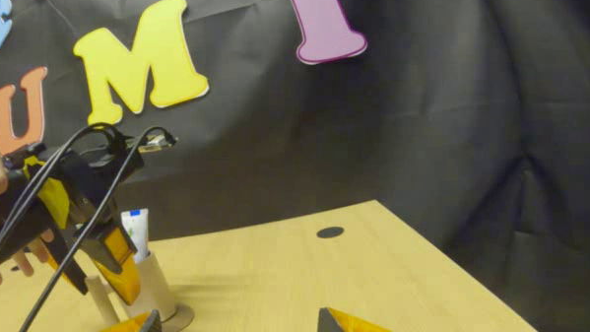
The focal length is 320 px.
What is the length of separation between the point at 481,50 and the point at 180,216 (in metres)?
0.832

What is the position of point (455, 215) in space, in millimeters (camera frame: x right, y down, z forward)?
(383, 125, 668)

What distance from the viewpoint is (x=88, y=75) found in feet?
2.187

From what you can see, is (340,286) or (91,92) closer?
(340,286)

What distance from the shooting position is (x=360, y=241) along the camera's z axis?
51.7 cm

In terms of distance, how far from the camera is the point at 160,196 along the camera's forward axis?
0.690 metres

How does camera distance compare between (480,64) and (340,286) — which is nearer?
(340,286)

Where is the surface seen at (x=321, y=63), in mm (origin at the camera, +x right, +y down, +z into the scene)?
(61, -239, 624)

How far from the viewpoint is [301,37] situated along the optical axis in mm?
612

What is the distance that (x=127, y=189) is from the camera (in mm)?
684

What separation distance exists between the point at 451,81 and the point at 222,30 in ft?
1.707

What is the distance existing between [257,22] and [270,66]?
4.81 inches

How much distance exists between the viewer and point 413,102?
63.6 cm

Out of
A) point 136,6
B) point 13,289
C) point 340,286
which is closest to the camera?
point 340,286

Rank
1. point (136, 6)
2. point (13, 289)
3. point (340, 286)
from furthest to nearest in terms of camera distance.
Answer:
1. point (136, 6)
2. point (13, 289)
3. point (340, 286)

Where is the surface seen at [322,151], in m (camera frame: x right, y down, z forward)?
(0.059, -0.036, 0.671)

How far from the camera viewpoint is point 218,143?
665 mm

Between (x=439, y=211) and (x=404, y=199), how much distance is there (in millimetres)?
96

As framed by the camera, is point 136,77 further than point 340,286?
Yes

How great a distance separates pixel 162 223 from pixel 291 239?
335 millimetres

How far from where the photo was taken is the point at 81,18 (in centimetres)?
66.0

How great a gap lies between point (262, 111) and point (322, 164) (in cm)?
17.8

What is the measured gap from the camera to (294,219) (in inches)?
27.52
